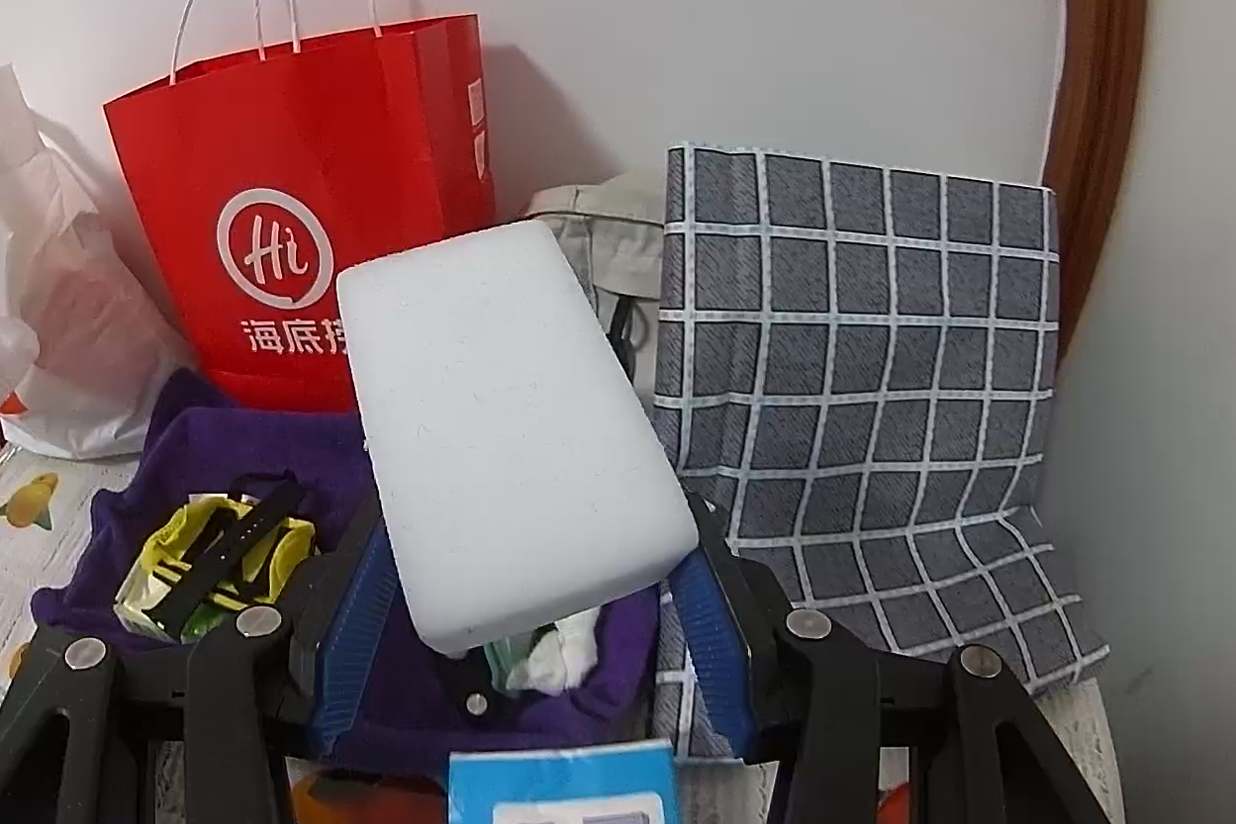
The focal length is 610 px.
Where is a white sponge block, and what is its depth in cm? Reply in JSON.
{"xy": [529, 491], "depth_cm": 9.9}
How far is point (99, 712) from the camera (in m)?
0.05
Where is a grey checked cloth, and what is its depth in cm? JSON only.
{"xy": [854, 384], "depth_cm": 29.2}
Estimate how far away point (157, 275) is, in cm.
48.4
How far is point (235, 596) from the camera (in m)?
0.29
